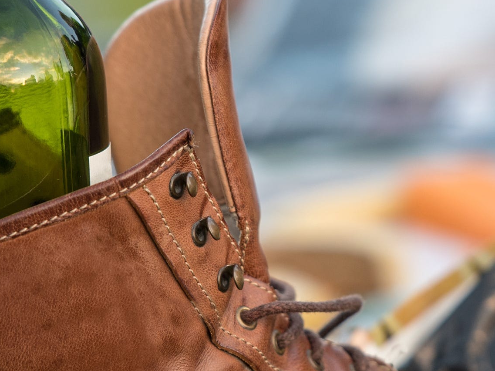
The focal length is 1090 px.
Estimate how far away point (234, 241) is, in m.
0.377
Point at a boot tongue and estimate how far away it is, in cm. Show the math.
Location: (185, 96)
Opposite edges: (151, 3), (250, 274)
Span in the image = sqrt((250 - 151)^2 + (274 - 3)^2) = 289 px
Real span: about 10.7 cm
Depth = focal length * real span / span in the image = 1090 * 10.7 / 289 = 40.4 cm
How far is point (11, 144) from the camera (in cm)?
36.7
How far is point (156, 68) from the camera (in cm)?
42.3
